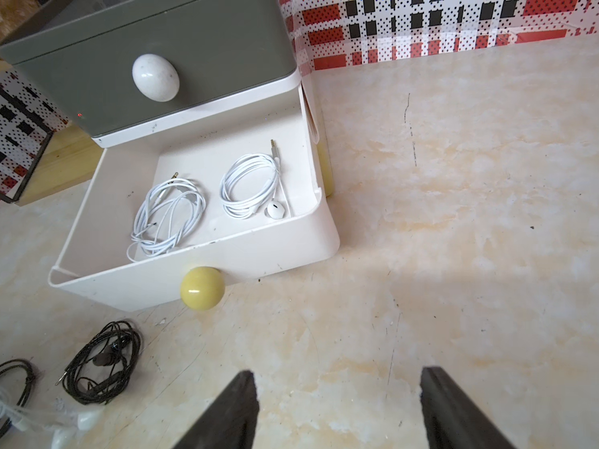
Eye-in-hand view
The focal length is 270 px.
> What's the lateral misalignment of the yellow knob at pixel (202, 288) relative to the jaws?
Looks like 9 centimetres to the left.
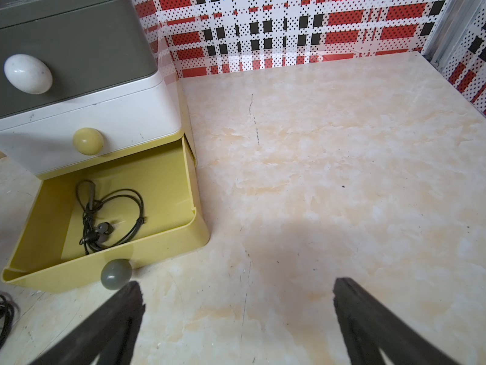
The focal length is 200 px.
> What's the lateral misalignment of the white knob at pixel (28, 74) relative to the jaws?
Looks like 17 centimetres to the left.
